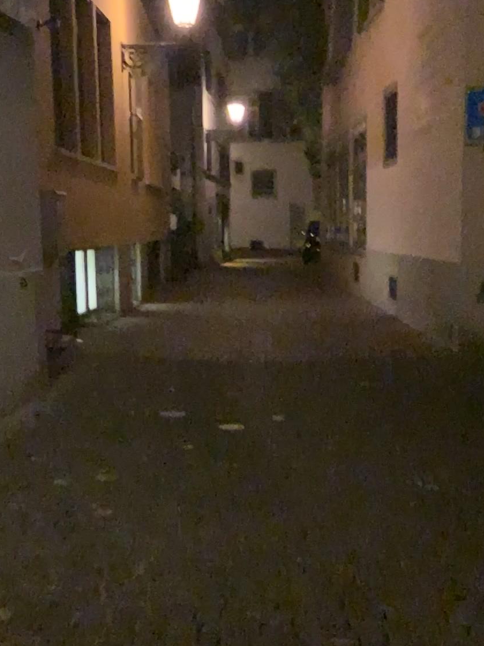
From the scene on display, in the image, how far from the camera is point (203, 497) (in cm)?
463

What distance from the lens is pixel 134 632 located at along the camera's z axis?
316 centimetres

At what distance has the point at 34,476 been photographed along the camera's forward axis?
4885mm

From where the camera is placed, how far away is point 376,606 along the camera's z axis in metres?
3.44

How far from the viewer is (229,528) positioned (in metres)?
4.21

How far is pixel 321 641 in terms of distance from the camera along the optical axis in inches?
124

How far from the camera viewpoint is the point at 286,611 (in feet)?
11.1

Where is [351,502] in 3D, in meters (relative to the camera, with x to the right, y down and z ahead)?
(0.55, 0.90, 4.63)

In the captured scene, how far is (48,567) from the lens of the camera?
368 centimetres

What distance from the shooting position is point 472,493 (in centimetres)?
480
